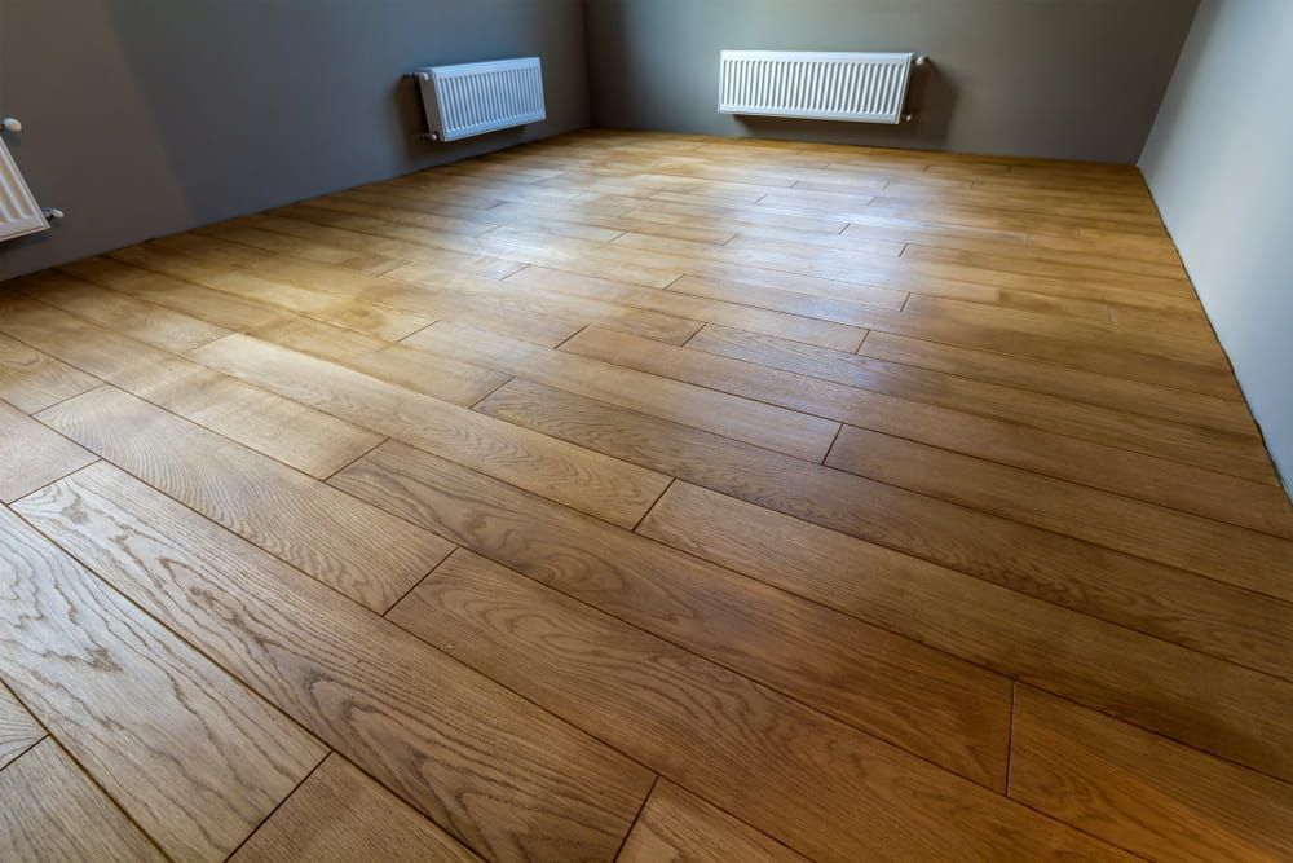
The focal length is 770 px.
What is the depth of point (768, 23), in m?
4.112
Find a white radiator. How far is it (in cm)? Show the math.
Location: (815, 84)
Edges: (719, 84), (905, 87)
Size in the image = sqrt((905 - 719)^2 + (87 - 84)^2) = 186 px
True size: about 98.0 cm
Depth = focal length * true size / size in the image = 770 * 98.0 / 186 = 405.7 cm
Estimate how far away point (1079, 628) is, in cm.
155.2
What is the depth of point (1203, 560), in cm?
164.4
